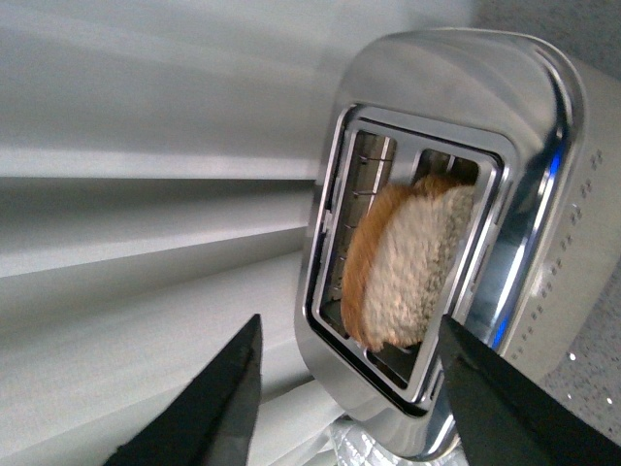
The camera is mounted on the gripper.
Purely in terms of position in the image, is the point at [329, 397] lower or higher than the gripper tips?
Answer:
In the image, the point at [329, 397] appears lower than the gripper tips.
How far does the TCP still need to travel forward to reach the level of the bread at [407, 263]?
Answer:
9.3 centimetres in the pointing direction.
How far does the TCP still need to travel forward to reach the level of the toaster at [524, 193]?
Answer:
8.0 centimetres in the pointing direction.
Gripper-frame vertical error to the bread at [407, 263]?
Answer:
You'd move 4.3 centimetres down.
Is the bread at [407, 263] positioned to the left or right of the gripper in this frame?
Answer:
Right, judging by the image.
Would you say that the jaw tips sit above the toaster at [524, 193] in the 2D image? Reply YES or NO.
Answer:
NO.
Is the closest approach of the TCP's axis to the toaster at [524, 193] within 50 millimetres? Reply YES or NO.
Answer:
NO.
